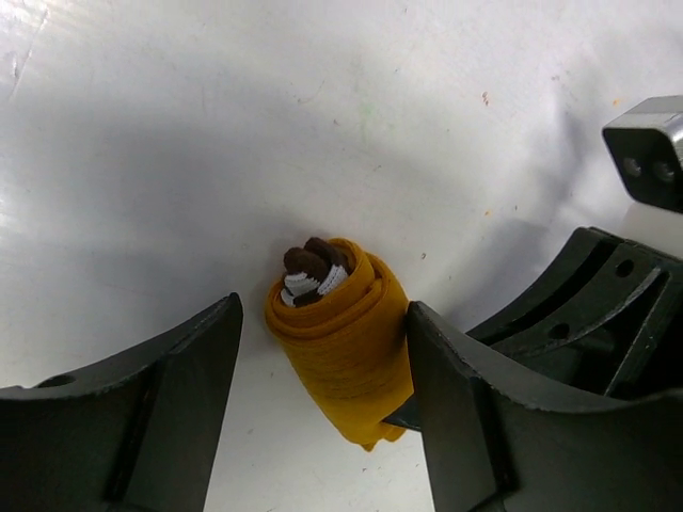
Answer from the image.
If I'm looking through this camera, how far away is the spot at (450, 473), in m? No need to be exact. About 0.09 meters
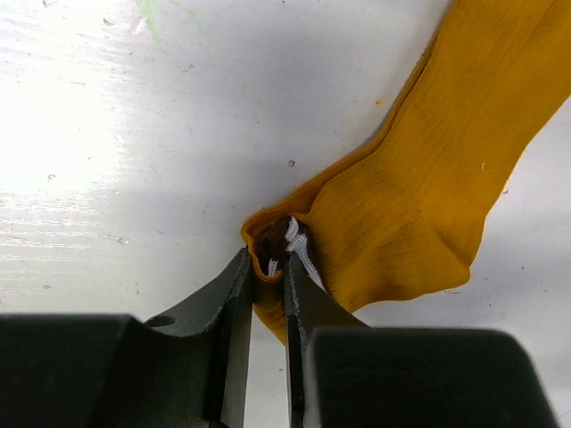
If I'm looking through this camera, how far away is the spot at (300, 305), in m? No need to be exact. About 0.09 meters
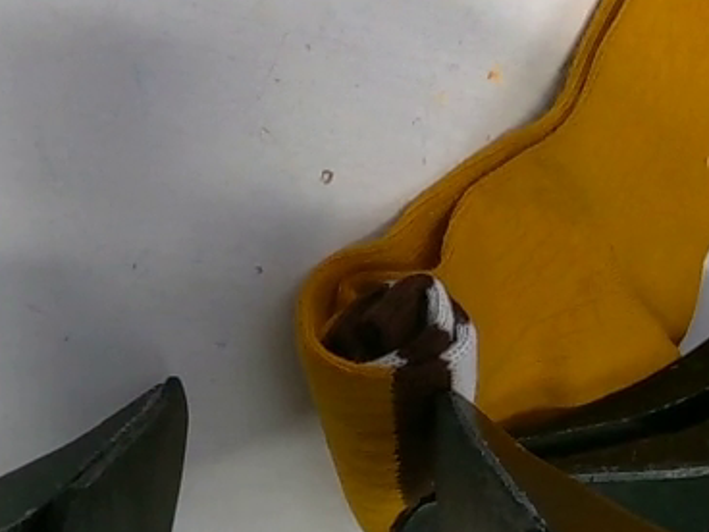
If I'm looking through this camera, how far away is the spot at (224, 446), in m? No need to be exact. About 0.16 meters
